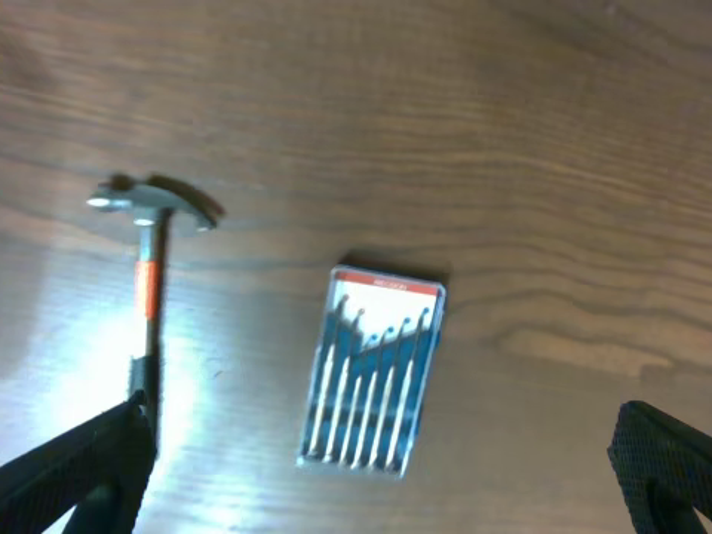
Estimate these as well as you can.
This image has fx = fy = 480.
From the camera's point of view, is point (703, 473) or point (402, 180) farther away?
Point (402, 180) is more distant.
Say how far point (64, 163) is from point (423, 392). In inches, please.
About 10.2 inches, straight-line.
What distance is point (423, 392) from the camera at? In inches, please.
12.4 inches, roughly.
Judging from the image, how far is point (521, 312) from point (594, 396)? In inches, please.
About 3.2 inches.
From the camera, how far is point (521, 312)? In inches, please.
12.1 inches.
